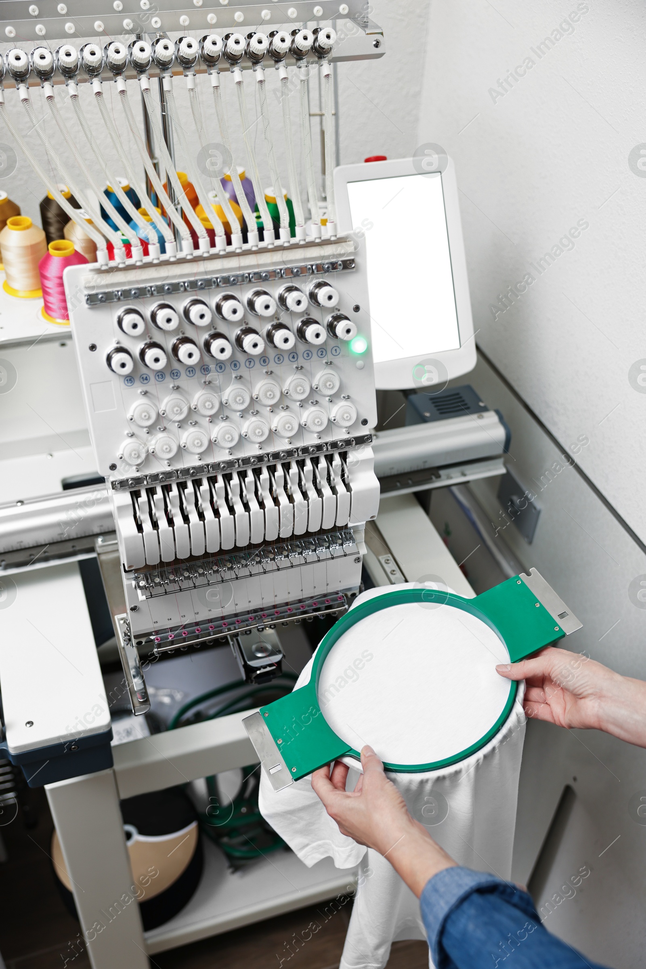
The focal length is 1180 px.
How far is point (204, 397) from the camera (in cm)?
123.6
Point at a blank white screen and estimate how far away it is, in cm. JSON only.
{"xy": [406, 265], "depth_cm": 154.7}
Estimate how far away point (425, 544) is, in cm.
154.7
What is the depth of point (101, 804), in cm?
135.9
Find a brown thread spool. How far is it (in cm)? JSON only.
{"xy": [55, 214], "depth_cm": 155.6}
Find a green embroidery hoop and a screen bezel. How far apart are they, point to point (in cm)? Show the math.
Green embroidery hoop: pixel (301, 711), depth ≈ 118.9 cm
Screen bezel: pixel (458, 268), depth ≈ 155.6 cm
Offset in the image plane ≈ 55.1 cm
Depth offset = 155.6 - 118.9 = 36.7 cm
Distance = sqrt(offset in the image plane^2 + depth offset^2) = sqrt(55.1^2 + 36.7^2) = 66.2 cm
